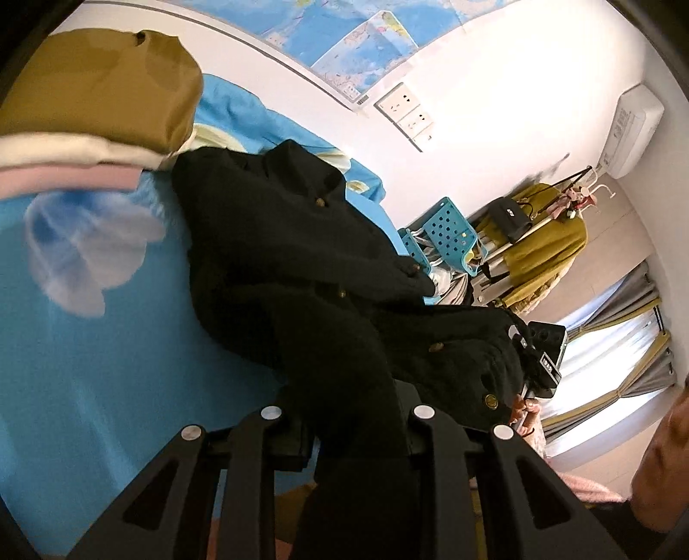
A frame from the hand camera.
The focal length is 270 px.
**Give me the depth of the spot at (183, 258). (in centimetres) Answer in JSON.**
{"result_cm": 19.9}

**What distance is the spot at (297, 496) from the camera at? (in centimetres) Answer in JSON.**
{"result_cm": 16.2}

**Need the farther of the spot at (188, 399) and the spot at (541, 253) from the camera. Answer in JSON.**
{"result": "spot at (541, 253)"}

**Given 10 cm, is the spot at (162, 241) nearer the camera than that? Answer in JSON.**
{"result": false}

